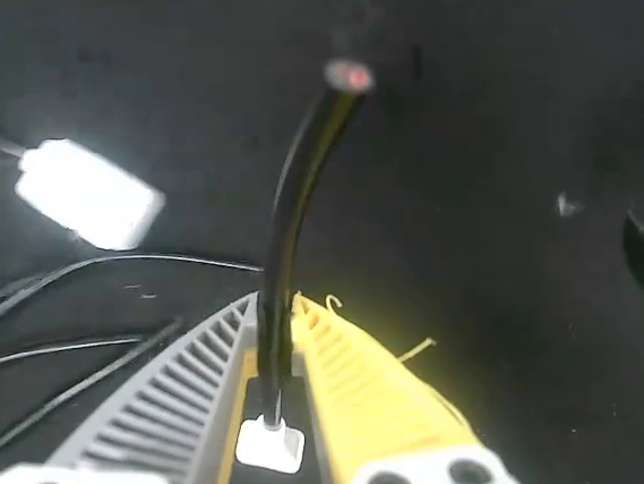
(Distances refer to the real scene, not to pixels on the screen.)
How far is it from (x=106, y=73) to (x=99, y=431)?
20.2 cm

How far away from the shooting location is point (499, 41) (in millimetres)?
243

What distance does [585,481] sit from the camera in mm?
231

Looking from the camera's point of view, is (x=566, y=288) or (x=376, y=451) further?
(x=566, y=288)

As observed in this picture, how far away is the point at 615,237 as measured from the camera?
237 millimetres

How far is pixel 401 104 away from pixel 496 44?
0.176ft

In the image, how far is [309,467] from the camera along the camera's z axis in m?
0.231

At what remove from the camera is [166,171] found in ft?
0.777

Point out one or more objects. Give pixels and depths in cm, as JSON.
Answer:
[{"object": "blurred white block", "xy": [88, 194], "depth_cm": 23.0}]

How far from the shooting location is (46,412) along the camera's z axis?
231mm

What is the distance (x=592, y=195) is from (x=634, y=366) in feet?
0.259

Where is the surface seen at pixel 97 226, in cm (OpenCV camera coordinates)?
(-10.0, -0.7, 23.1)

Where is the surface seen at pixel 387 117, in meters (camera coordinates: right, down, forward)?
(0.031, -0.058, 0.239)

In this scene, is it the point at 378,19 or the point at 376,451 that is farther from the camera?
the point at 378,19

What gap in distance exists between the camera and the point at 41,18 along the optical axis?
0.788 feet

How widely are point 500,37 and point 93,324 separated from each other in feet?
0.754

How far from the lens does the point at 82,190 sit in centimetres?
23.0
